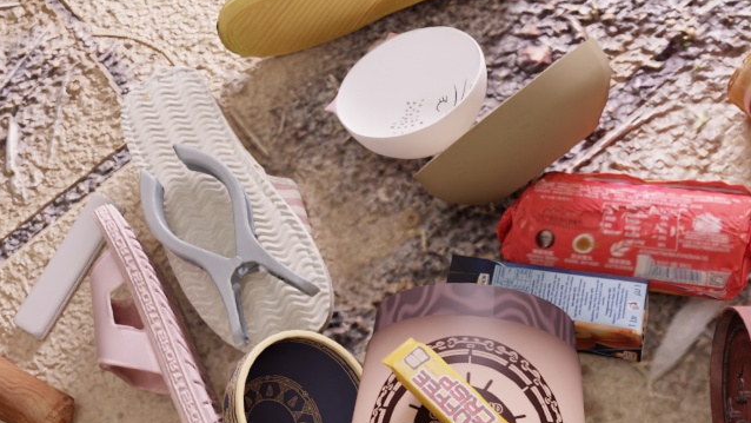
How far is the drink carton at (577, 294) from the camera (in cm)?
73.1
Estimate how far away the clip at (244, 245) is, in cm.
79.5
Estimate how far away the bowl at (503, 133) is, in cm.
74.6
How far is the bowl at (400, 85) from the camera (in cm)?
81.7
